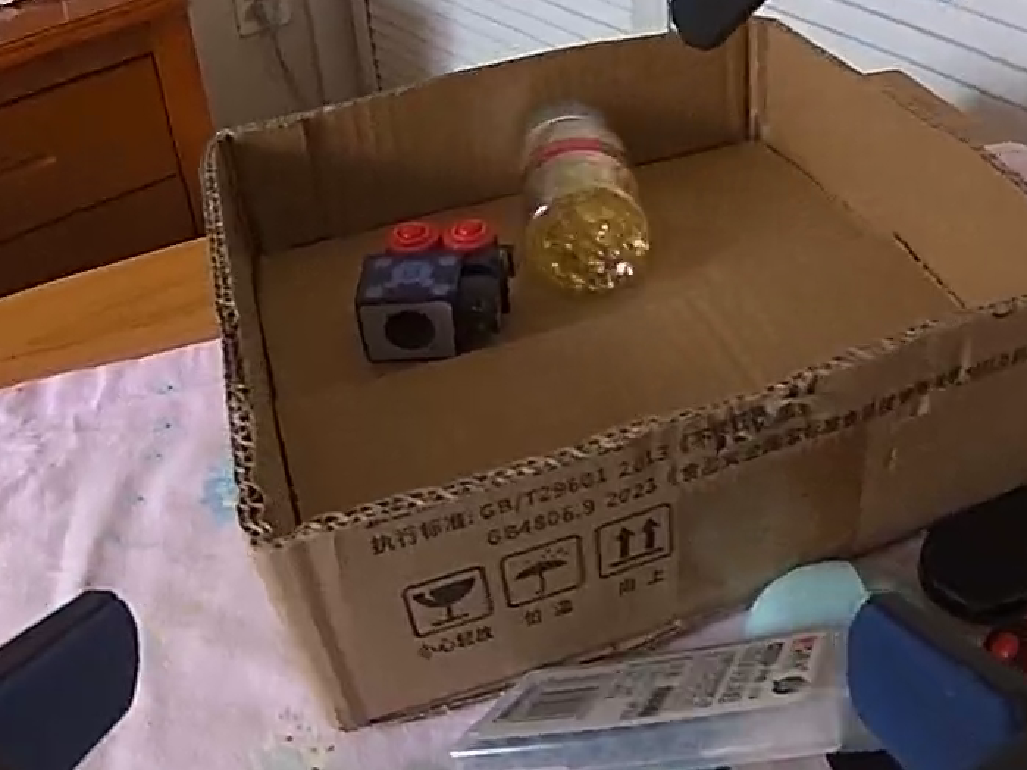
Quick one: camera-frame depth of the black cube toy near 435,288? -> 365 mm
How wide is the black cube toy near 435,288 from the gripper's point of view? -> 53 mm
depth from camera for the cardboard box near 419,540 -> 240 mm
